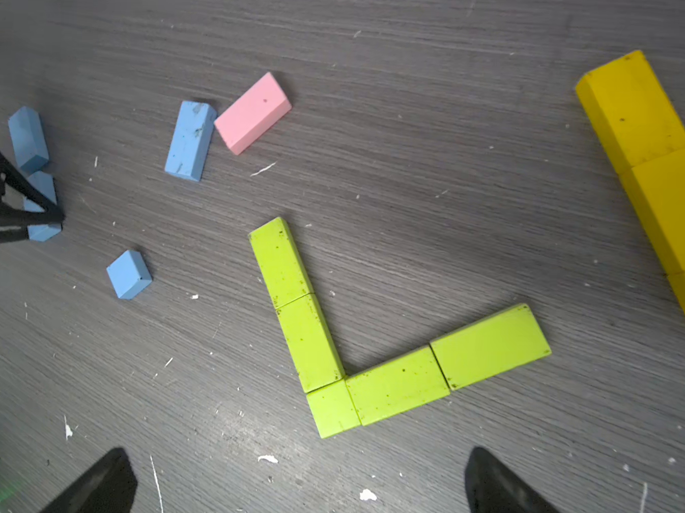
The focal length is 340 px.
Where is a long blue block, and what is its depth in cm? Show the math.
Location: (24, 122)
Edge pixels: (21, 108), (35, 171)
Span in pixels = √((35 − 21)² + (171 − 108)²) = 65 px
Actual span ≈ 6.7 cm
Depth = focal length × actual span ÷ span in pixels = 340 × 6.7 ÷ 65 = 35.0 cm
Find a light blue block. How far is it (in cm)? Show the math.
Location: (194, 127)
Edge pixels: (181, 177), (200, 102)
Span in pixels = √((200 − 181)² + (177 − 102)²) = 77 px
Actual span ≈ 6.3 cm
Depth = focal length × actual span ÷ span in pixels = 340 × 6.3 ÷ 77 = 27.8 cm
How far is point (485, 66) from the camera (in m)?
0.239
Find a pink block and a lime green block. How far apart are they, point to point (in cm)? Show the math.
Pink block: at (261, 106), depth ≈ 27.4 cm
Lime green block: at (499, 343), depth ≈ 20.6 cm
Offset in the image plane ≈ 22.4 cm
Depth offset = 27.4 − 20.6 = 6.8 cm
Total distance = √(offset in the image plane² + depth offset²) = √(22.4² + 6.8²) = 23.4 cm
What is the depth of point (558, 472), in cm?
20.2
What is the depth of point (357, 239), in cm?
25.6
